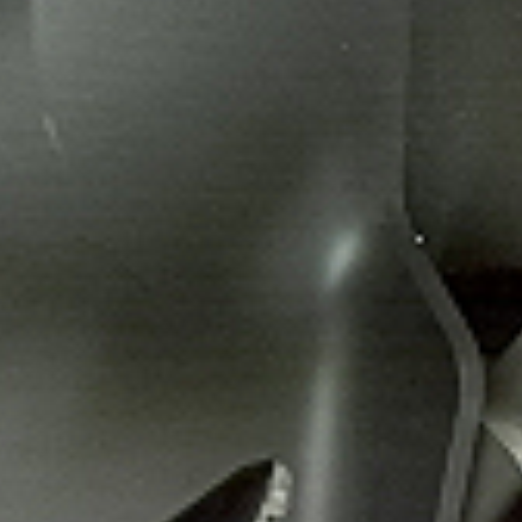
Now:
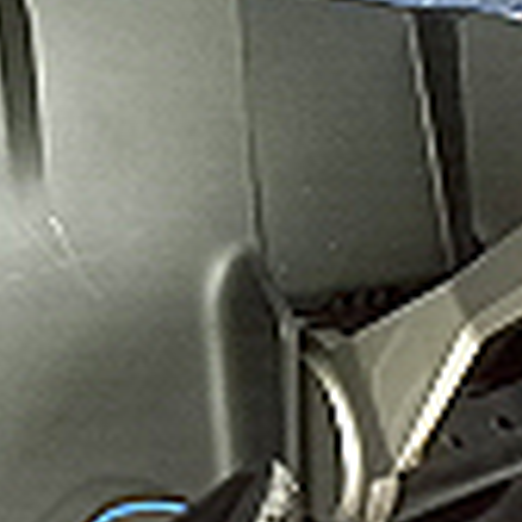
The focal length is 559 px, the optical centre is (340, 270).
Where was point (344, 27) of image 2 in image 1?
out of view
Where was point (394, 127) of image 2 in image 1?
out of view
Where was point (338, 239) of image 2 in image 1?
[493, 188]
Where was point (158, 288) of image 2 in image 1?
[239, 259]
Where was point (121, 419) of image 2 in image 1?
[156, 492]
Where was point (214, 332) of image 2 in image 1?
[325, 341]
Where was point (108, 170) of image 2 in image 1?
[165, 13]
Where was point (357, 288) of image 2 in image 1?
[506, 267]
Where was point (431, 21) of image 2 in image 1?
out of view
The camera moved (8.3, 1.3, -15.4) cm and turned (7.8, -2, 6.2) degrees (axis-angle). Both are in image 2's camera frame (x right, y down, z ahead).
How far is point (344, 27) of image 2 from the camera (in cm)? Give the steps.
Same point in image 1: out of view, so can't triangulate
Depth by eye ~ 45.3 cm
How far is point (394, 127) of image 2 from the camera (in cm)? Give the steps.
Same point in image 1: out of view, so can't triangulate
Depth by eye ~ 46.3 cm
